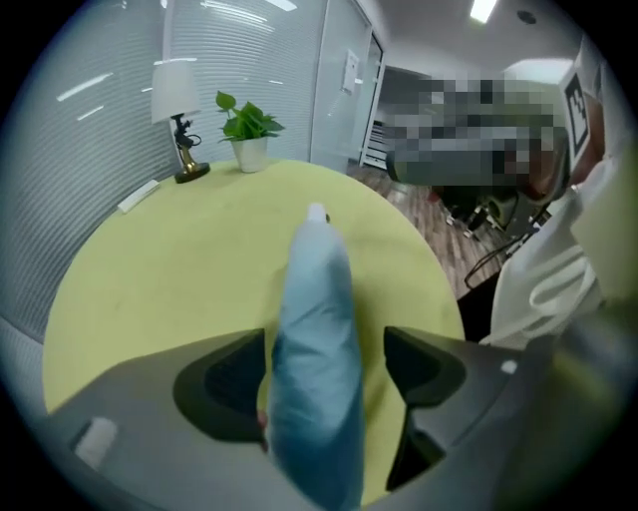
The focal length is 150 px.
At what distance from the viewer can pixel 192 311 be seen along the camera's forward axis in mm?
128

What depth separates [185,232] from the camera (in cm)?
20.7

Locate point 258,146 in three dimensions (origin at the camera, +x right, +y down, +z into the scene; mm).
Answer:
(-172, -298, 340)

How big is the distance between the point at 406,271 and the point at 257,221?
245 millimetres

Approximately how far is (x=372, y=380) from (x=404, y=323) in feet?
0.230

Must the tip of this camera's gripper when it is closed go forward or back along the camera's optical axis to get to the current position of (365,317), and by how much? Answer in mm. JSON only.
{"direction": "forward", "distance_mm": 39}

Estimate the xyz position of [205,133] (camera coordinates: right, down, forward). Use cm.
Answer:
(-53.8, -56.7, 47.7)

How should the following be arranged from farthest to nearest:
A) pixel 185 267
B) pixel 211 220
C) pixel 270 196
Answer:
pixel 270 196 > pixel 211 220 > pixel 185 267

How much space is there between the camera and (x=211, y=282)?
0.506ft

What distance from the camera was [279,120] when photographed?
790 millimetres

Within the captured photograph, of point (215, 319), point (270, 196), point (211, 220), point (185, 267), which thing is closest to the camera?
point (215, 319)

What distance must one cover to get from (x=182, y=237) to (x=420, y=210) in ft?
8.941

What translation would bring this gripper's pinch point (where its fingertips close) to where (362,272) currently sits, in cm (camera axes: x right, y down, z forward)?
(4.4, -3.0, 7.9)

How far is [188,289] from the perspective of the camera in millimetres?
143

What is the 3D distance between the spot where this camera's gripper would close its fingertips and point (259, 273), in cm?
10.6

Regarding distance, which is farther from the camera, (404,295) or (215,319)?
(404,295)

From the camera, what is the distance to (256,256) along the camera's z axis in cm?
18.6

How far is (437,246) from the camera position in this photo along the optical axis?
5.155 feet

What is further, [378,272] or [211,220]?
[211,220]

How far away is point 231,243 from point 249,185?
210 mm

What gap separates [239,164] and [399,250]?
469 mm

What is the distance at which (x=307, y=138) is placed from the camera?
1.127 m

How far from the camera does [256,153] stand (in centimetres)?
35.2

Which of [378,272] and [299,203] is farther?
[299,203]

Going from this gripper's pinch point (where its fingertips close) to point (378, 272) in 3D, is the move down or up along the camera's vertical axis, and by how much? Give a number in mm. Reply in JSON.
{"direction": "up", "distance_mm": 30}

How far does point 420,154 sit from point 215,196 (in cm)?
38.1

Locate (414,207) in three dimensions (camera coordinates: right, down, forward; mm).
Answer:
(1485, -773, 2137)
